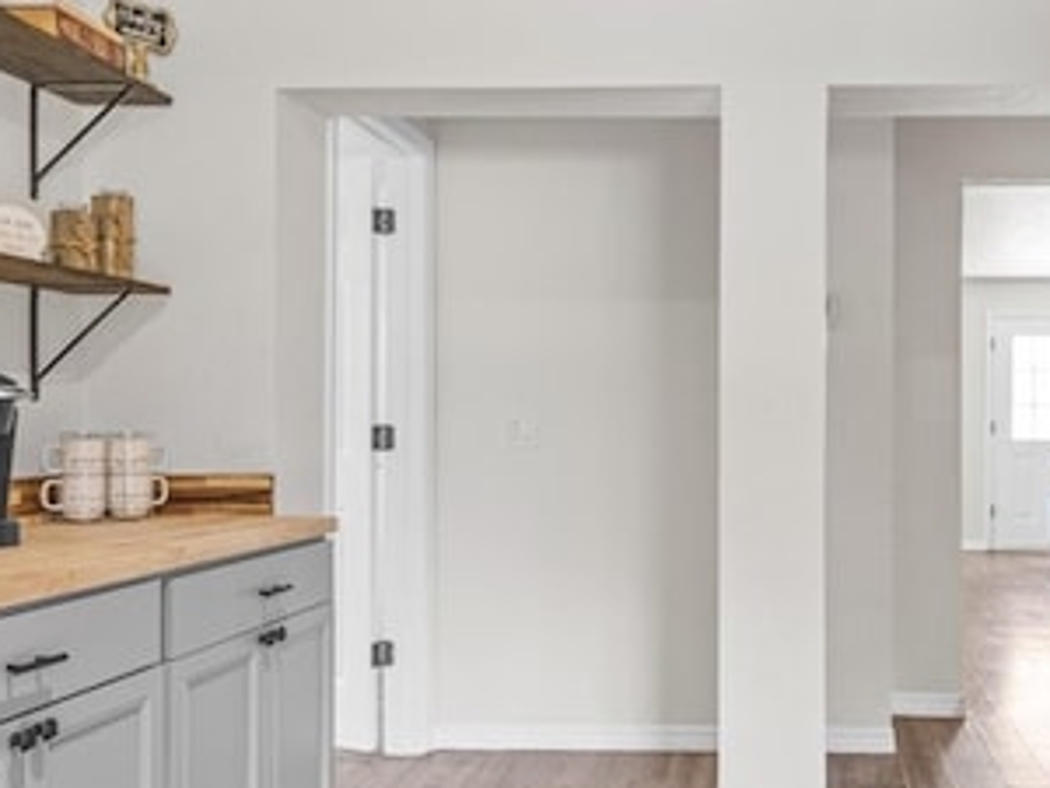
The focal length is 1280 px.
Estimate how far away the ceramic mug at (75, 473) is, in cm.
282.2
